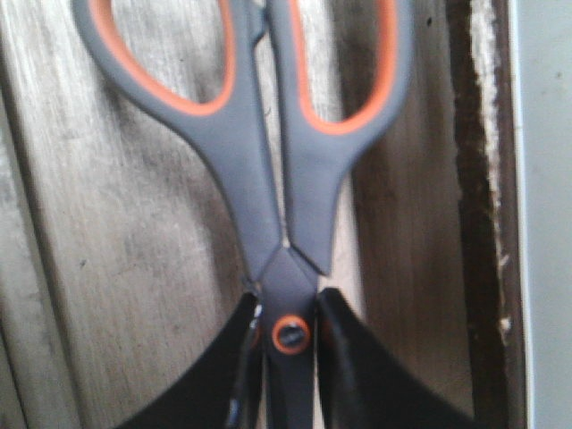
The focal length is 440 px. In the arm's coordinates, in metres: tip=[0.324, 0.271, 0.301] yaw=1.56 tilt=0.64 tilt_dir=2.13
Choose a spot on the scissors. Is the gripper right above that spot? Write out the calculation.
Scissors: at (284, 326)
Where the gripper would land: (292, 323)
Error right in the picture ≈ -0.008 m
Error up in the picture ≈ 0.003 m
Picture right, in the arm's axes = (cos(yaw), sin(yaw)) = (cos(1.56), sin(1.56)) = (0.011, 1.000)
Picture up, in the arm's axes = (-sin(yaw), cos(yaw)) = (-1.000, 0.011)
Move = error right × picture right + error up × picture up = -0.008 × (0.011, 1.000) + 0.003 × (-1.000, 0.011) = (-0.003, -0.008) m
Target = tip + move = (0.324, 0.271) + (-0.003, -0.008) = (0.321, 0.263) m
Distance to move = √((-0.003)² + (-0.008)²) = 0.009 m
Lined up (within 0.02 m)? 0.009 < 0.02, so yes
